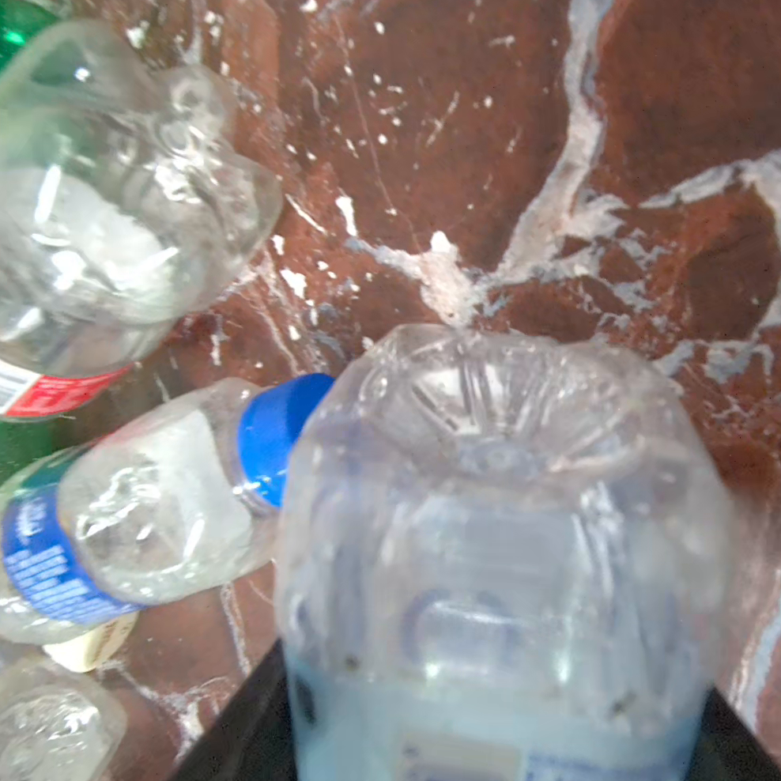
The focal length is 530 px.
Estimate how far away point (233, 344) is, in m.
0.178
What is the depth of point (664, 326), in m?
0.118
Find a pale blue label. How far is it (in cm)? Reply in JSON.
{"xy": [42, 564], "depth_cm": 15.1}
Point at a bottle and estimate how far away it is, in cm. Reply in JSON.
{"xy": [142, 515], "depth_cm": 13.7}
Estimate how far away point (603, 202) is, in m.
0.118
